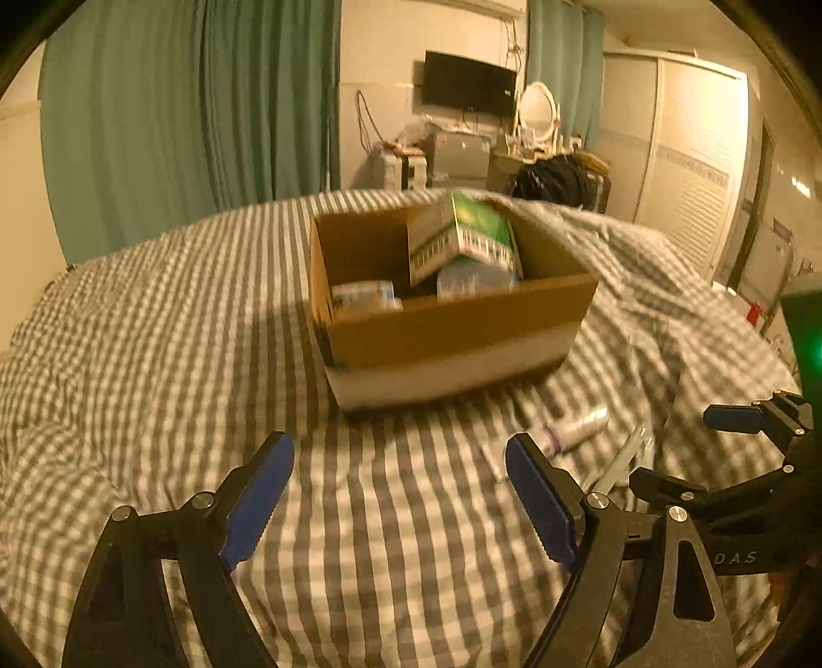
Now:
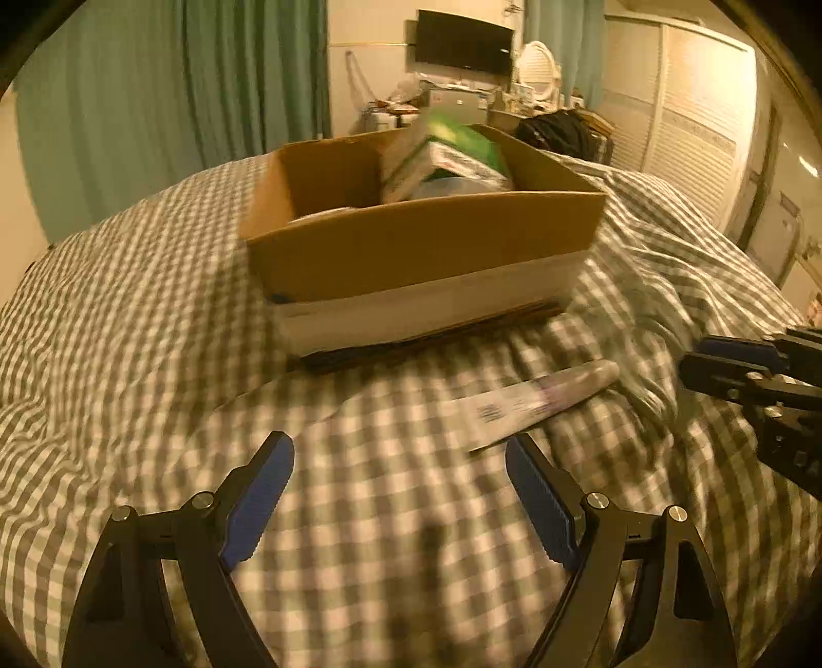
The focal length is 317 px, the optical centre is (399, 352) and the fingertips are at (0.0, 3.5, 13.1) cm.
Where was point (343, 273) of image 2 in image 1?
[389, 352]
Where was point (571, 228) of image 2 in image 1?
[568, 309]
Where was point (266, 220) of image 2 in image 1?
[319, 297]
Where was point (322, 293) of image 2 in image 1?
[371, 366]
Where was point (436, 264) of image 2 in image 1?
[460, 344]
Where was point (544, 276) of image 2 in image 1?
[543, 345]
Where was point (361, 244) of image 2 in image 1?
[406, 333]
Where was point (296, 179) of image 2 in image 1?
[330, 246]
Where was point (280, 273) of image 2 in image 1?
[338, 347]
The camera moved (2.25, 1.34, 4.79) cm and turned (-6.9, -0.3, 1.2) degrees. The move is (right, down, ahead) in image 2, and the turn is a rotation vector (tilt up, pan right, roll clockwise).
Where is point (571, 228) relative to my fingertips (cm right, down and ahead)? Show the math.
In image 1: (568, 309)
Lens distortion: too large to triangulate
Depth by eye ≈ 16.6 cm
Right of the camera ≈ 10.8 cm
Down from the camera ≈ -7.7 cm
From the fingertips = (right, down, depth) - fingertips = (10.8, -7.7, 16.6) - (0.0, 3.5, 13.1) = (10.8, -11.2, 3.5) cm
Is that point where the fingertips would close? no
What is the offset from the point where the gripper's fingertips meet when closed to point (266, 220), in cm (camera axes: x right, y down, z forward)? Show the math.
In image 1: (319, 297)
Lens distortion: too large to triangulate
Depth by eye ≈ 16.7 cm
Right of the camera ≈ -8.0 cm
Down from the camera ≈ -7.9 cm
From the fingertips = (right, down, depth) - fingertips = (-8.0, -7.9, 16.7) - (0.0, 3.5, 13.1) = (-8.0, -11.4, 3.6) cm
Is that point where the fingertips would close? no
